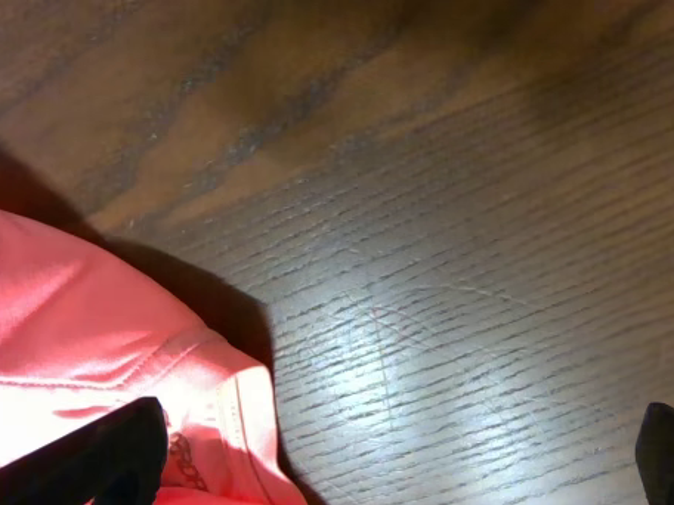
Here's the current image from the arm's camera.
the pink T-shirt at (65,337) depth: 14 cm.
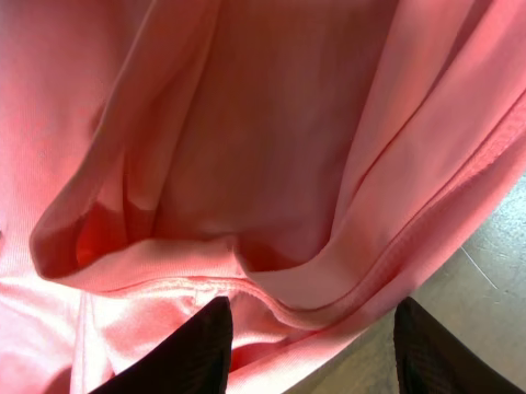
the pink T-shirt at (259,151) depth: 10 cm.
